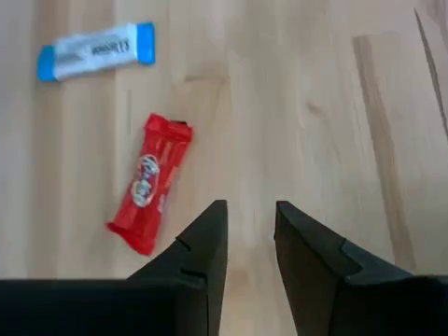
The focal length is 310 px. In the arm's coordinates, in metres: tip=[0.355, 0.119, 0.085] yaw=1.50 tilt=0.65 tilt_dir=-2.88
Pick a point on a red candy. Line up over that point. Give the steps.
Red candy: pixel (149, 182)
Going straight down, the gripper lands at: (280, 228)
Gap right in the picture: about -0.082 m
Gap up in the picture: about 0.030 m
Picture right, in the arm's axes = (cos(yaw), sin(yaw)) = (cos(1.50), sin(1.50)) = (0.071, 0.997)
Picture up, in the arm's axes = (-sin(yaw), cos(yaw)) = (-0.997, 0.071)
Move = gap right * picture right + gap up * picture up = -0.082 * (0.071, 0.997) + 0.030 * (-0.997, 0.071) = (-0.036, -0.080) m
Target = tip + move = (0.355, 0.119) + (-0.036, -0.080) = (0.319, 0.039) m
Distance to move = sqrt((-0.036)^2 + (-0.080)^2) = 0.088 m
Lined up before the move (within 0.02 m)? 0.088 >= 0.02, so no
